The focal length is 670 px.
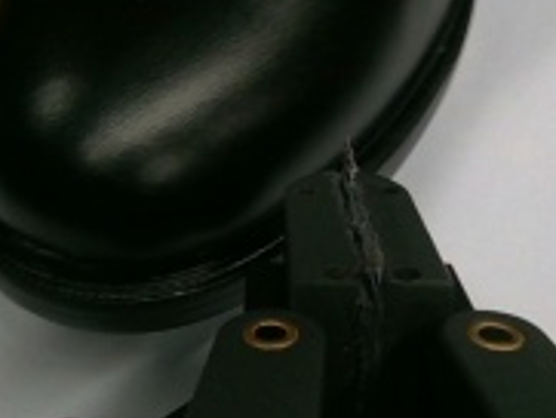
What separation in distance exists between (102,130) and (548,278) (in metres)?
0.102

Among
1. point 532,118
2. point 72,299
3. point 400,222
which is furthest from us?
point 532,118

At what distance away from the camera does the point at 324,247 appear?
8.4 centimetres

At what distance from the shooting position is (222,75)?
11.3 centimetres

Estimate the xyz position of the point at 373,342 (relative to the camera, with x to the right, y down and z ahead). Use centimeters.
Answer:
(1.1, 1.5, 7.8)

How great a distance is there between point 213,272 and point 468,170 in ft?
0.282

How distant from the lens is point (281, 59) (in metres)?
0.115

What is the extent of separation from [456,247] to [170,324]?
0.077m

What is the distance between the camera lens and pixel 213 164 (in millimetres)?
102

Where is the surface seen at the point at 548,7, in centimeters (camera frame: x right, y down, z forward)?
(7.9, -5.9, 19.0)

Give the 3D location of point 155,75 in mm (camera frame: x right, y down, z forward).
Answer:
(-21, -23, 111)

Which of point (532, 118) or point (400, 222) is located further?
point (532, 118)

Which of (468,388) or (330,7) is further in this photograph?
(330,7)

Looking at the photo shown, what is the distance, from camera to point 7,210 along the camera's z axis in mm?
112

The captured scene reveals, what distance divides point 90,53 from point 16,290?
0.043m

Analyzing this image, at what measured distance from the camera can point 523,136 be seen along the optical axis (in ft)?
0.551

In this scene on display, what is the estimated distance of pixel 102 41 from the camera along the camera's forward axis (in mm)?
111

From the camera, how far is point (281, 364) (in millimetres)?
67

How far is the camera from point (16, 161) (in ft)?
0.359

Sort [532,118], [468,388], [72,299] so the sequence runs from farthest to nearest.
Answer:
1. [532,118]
2. [72,299]
3. [468,388]

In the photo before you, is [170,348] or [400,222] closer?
[400,222]

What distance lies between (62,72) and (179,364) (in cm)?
5.9

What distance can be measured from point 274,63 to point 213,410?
70 millimetres
